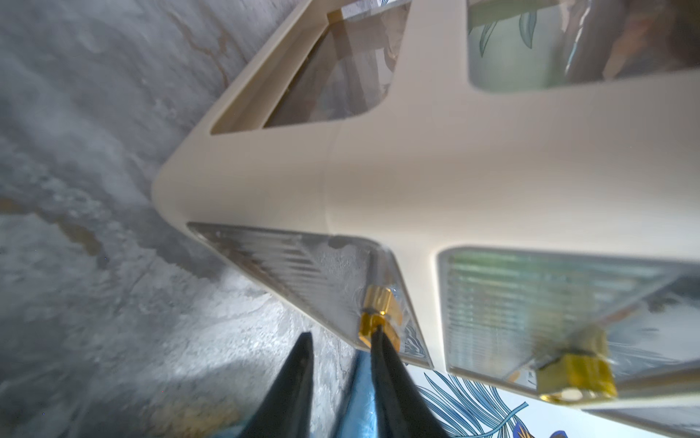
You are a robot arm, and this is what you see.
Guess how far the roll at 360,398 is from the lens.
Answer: The camera is 9 in from the roll at 360,398.
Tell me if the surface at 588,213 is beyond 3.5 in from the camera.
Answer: No
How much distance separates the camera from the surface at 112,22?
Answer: 3 in or so.
